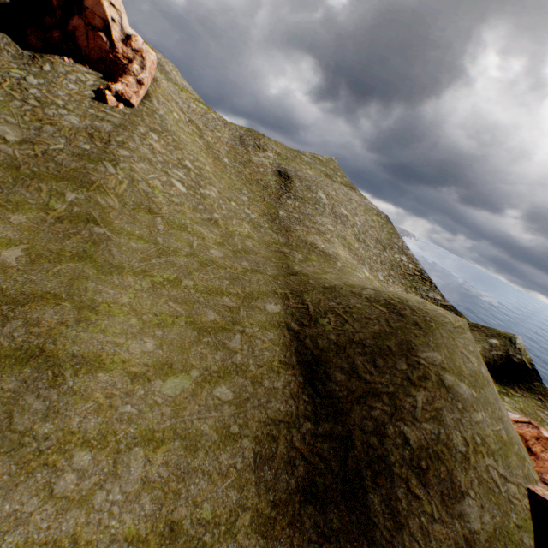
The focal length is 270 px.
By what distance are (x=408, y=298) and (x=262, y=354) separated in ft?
40.6

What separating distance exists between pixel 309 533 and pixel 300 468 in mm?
2176

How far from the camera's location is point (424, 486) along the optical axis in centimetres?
1262

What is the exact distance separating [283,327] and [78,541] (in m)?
13.0

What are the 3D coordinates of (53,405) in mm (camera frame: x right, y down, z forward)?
(-8852, 5277, 11000)

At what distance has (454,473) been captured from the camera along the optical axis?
13.1m

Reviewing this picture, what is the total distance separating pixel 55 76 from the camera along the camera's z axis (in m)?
25.5

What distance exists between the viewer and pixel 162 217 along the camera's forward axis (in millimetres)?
21688

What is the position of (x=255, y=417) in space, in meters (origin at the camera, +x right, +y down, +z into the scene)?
(-0.94, 7.34, 14.02)

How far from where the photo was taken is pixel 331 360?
16.2 metres

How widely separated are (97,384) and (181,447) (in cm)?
469

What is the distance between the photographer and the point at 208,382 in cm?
1453

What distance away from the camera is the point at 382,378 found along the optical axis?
15.3 metres

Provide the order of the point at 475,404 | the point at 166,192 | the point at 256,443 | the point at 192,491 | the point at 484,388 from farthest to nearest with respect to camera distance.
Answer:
1. the point at 166,192
2. the point at 484,388
3. the point at 475,404
4. the point at 256,443
5. the point at 192,491

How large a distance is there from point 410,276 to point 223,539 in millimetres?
41849

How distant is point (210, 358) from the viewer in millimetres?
15508

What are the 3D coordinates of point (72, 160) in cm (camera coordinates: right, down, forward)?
(-1474, -829, 2003)

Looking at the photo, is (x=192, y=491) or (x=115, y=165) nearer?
(x=192, y=491)

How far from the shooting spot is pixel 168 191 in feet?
79.0

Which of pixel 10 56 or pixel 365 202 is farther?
pixel 365 202

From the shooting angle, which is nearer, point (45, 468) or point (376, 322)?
point (45, 468)

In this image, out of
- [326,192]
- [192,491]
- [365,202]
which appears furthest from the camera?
[365,202]

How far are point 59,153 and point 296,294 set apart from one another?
801 inches
